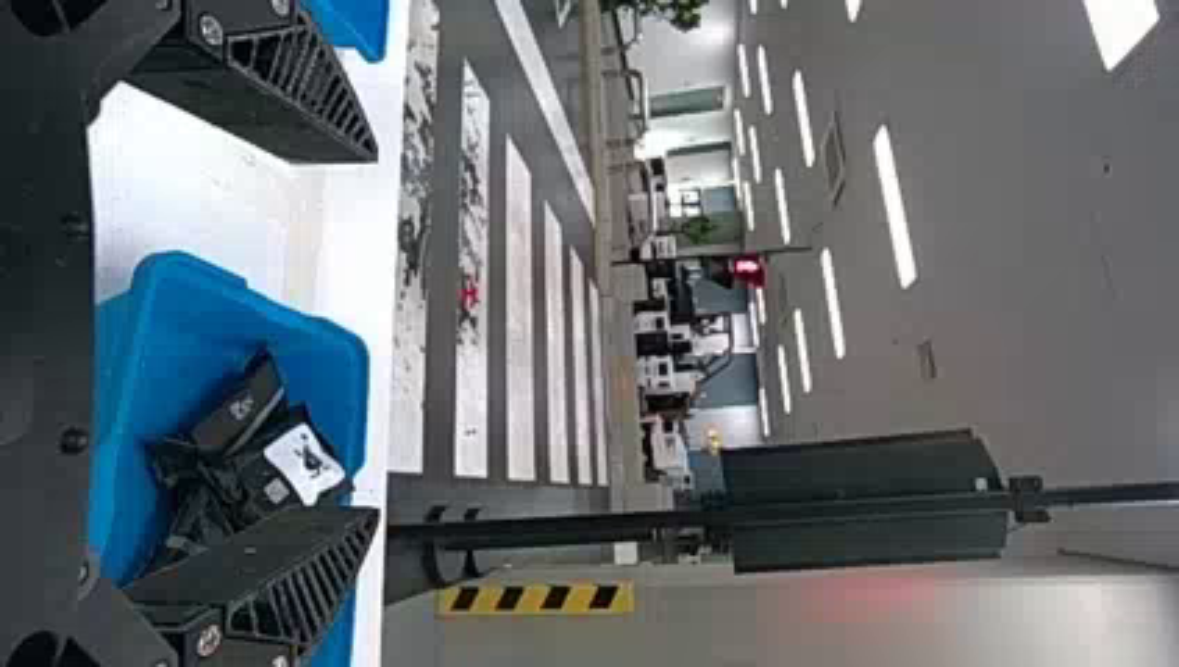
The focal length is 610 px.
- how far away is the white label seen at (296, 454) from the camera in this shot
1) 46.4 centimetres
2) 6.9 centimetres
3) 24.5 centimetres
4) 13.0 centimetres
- 1)
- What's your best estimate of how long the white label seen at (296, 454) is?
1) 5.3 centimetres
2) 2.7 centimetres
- 1)
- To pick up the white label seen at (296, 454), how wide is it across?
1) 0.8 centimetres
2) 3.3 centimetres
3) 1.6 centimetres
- 2)
